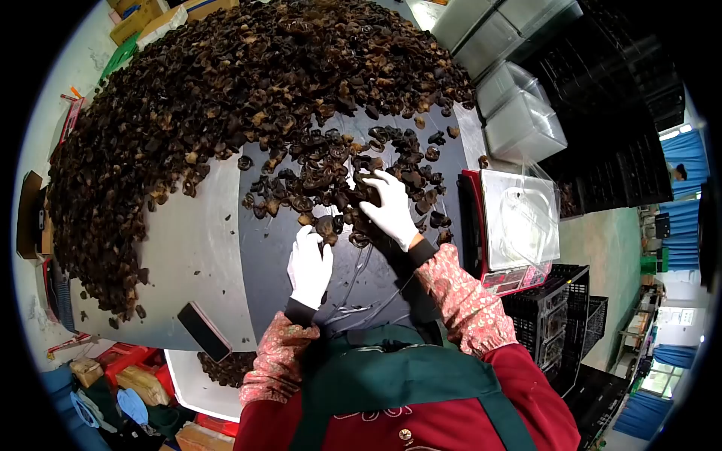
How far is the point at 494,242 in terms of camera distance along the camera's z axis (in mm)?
439

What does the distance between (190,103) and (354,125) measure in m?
0.420

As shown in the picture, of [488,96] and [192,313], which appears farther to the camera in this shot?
[488,96]

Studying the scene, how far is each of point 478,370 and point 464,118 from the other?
63.5cm

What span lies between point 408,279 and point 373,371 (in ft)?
0.965

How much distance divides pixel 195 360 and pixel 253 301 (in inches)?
30.51

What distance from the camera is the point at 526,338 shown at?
1.731ft

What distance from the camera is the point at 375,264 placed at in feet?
1.620

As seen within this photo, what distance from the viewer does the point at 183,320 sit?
405mm

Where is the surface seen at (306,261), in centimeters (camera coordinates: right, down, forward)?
(-10.8, 4.7, 41.3)

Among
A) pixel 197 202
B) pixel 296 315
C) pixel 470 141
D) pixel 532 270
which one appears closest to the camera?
pixel 296 315

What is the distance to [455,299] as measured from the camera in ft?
1.181

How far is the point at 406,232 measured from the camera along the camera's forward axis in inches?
16.21

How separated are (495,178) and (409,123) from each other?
25.4 cm

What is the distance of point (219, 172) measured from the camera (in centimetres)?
44.8

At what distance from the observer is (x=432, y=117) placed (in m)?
0.548

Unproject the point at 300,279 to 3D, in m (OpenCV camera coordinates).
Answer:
(-0.120, 0.081, 0.410)

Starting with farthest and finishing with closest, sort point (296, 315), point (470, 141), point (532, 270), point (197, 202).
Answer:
1. point (470, 141)
2. point (532, 270)
3. point (197, 202)
4. point (296, 315)

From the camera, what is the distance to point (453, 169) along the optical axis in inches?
21.65

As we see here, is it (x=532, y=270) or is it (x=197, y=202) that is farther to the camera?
(x=532, y=270)

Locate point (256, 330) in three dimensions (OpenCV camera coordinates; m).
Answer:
(-0.243, 0.215, 0.445)

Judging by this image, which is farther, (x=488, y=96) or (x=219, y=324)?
(x=488, y=96)

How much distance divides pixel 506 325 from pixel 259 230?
0.502 meters
